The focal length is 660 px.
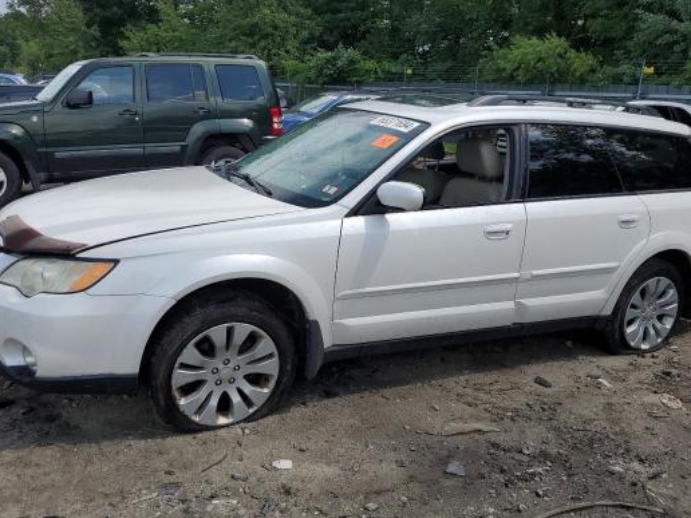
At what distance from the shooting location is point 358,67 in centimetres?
2368

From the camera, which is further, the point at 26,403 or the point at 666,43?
the point at 666,43

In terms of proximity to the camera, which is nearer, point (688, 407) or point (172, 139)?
point (688, 407)

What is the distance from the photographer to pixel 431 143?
362 cm

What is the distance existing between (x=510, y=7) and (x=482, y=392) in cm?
2187

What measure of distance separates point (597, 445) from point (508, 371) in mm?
891

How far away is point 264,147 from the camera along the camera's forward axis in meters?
4.40

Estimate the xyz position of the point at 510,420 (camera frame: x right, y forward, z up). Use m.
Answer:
(0.89, 3.58, -0.88)

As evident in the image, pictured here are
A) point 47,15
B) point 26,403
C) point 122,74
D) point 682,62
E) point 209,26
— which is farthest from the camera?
point 47,15

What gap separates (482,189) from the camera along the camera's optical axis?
3.96 m

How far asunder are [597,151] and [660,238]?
71 cm

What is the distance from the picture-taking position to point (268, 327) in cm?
324

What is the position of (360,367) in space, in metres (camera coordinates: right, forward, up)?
(0.10, 4.10, -0.67)

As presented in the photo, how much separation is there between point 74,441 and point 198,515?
868 mm

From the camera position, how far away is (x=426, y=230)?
11.5ft

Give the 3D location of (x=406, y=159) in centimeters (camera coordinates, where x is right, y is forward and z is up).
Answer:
(33, 352, 53)

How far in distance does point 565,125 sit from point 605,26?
1623cm

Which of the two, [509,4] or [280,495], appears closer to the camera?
[280,495]

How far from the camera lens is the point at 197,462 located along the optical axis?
119 inches

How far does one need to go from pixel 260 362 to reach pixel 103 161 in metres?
5.93

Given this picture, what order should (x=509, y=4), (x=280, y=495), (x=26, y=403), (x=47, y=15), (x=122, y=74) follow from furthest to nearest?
(x=47, y=15) → (x=509, y=4) → (x=122, y=74) → (x=26, y=403) → (x=280, y=495)

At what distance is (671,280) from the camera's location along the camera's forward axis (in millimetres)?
4478

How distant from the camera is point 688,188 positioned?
14.6ft
